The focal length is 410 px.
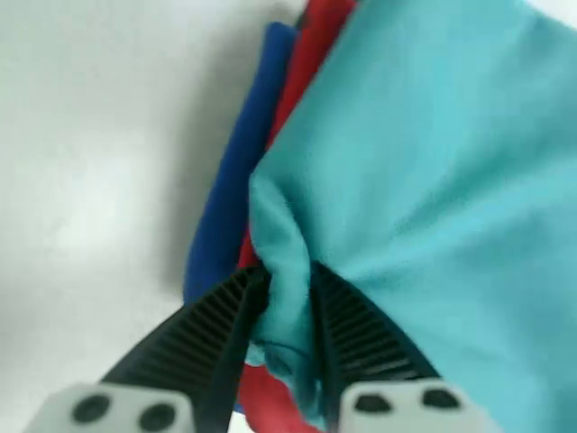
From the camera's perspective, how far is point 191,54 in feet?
0.541

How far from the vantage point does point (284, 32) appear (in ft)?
0.504

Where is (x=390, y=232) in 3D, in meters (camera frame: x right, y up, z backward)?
(0.035, -0.006, -0.150)

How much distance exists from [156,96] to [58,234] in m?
0.071

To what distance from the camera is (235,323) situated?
103 millimetres

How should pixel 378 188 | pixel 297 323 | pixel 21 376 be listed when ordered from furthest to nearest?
pixel 21 376, pixel 378 188, pixel 297 323

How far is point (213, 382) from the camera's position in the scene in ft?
0.278

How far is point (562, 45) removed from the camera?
0.157m

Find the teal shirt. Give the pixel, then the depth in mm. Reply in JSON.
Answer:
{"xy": [432, 161], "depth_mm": 153}

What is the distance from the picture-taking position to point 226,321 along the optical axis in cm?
10.3

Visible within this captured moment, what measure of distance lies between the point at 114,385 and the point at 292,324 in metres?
0.053

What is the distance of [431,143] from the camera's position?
0.151 meters

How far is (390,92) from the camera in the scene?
140mm

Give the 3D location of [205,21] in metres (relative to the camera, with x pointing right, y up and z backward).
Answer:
(-0.037, 0.078, -0.163)

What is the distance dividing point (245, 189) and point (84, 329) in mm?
100

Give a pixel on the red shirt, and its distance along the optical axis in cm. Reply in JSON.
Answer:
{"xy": [311, 54], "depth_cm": 15.0}

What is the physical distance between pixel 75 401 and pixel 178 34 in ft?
0.454

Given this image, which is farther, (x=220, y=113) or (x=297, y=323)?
(x=220, y=113)

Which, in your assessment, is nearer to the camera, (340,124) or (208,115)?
(340,124)
